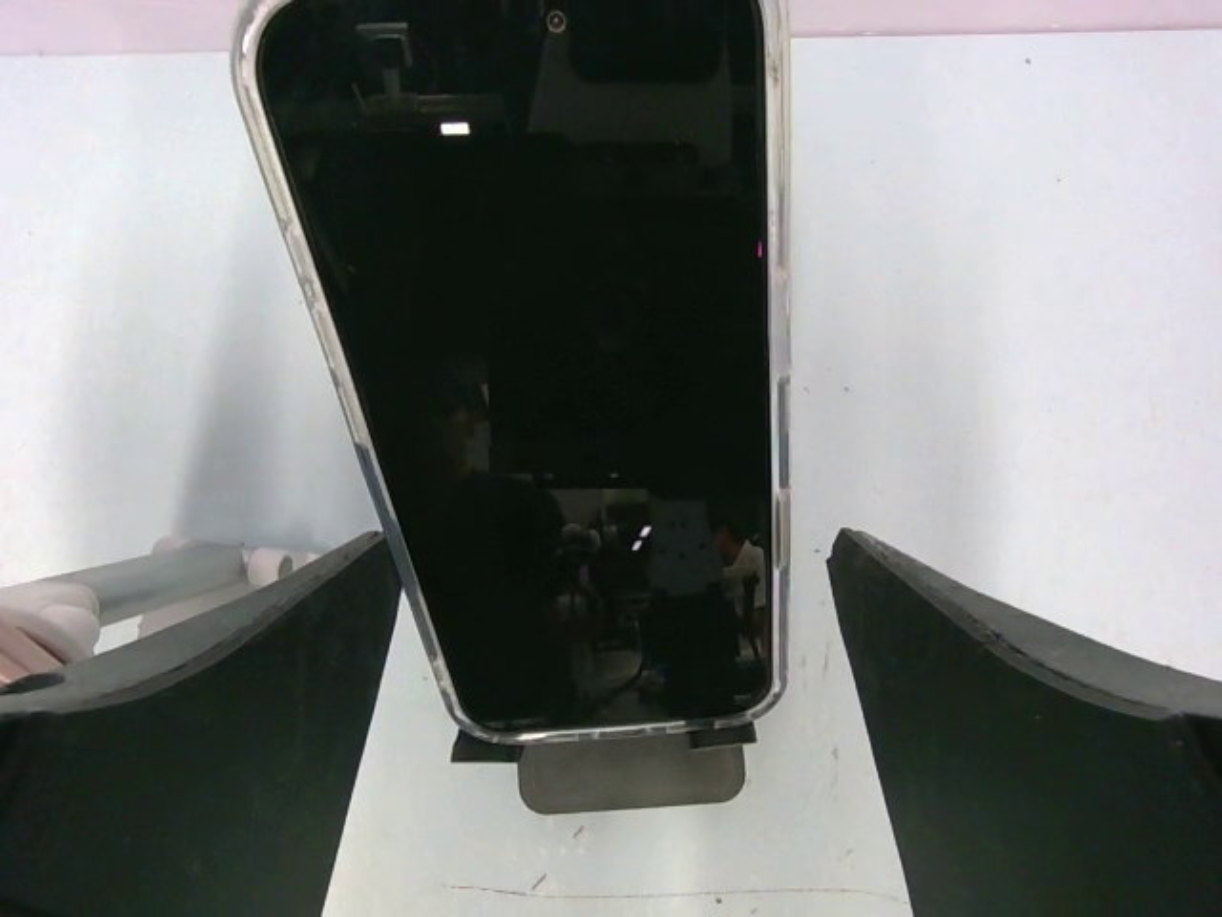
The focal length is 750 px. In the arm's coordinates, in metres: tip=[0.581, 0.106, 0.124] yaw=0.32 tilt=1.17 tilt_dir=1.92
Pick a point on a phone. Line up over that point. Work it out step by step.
Phone: pixel (527, 191)
Spot straight below the gripper: (613, 548)
Offset right in the picture ~ -0.006 m
Offset up in the picture ~ 0.042 m
Picture right, in the arm's axes = (cos(yaw), sin(yaw)) = (cos(0.32), sin(0.32)) = (0.949, 0.315)
Picture up, in the arm's axes = (-sin(yaw), cos(yaw)) = (-0.315, 0.949)
Move = offset right * picture right + offset up * picture up = -0.006 * (0.949, 0.315) + 0.042 * (-0.315, 0.949) = (-0.019, 0.038) m
New position = tip + move = (0.581, 0.106) + (-0.019, 0.038) = (0.562, 0.144) m
Length of the move = sqrt((-0.019)**2 + 0.038**2) = 0.042 m
Lined up to begin with (within 0.02 m)? 0.042 >= 0.02, so no
